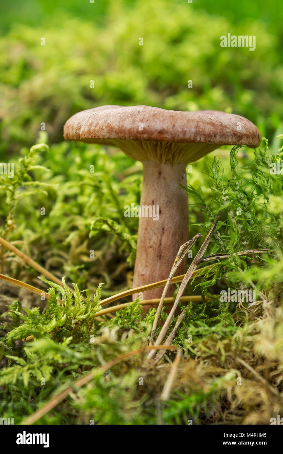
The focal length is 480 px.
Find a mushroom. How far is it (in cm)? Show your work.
Location: (160, 169)
Edges: (158, 297), (160, 109)
Size in pixels = sqrt((160 - 158)^2 + (297 - 109)^2) = 188 px
True size ≈ 6.1 cm
Depth = focal length * true size / size in pixels = 480 * 6.1 / 188 = 15.6 cm
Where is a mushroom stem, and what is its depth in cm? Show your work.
Location: (161, 226)
Edges: (147, 309), (168, 165)
Size in pixels = sqrt((168 - 147)^2 + (309 - 165)^2) = 146 px
True size ≈ 5.1 cm
Depth = focal length * true size / size in pixels = 480 * 5.1 / 146 = 16.8 cm
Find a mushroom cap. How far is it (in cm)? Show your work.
Location: (160, 131)
Edges: (64, 127), (260, 135)
Size in pixels = sqrt((260 - 64)^2 + (135 - 127)^2) = 196 px
True size ≈ 5.7 cm
Depth = focal length * true size / size in pixels = 480 * 5.7 / 196 = 14.0 cm
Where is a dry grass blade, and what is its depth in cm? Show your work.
Location: (83, 382)
Edges: (21, 423), (174, 345)
Size in pixels = sqrt((174 - 21)^2 + (423 - 345)^2) = 172 px
True size ≈ 4.4 cm
Depth = focal length * true size / size in pixels = 480 * 4.4 / 172 = 12.3 cm
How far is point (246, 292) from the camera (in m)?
0.15
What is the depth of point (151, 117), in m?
0.14
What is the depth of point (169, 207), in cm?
16.6
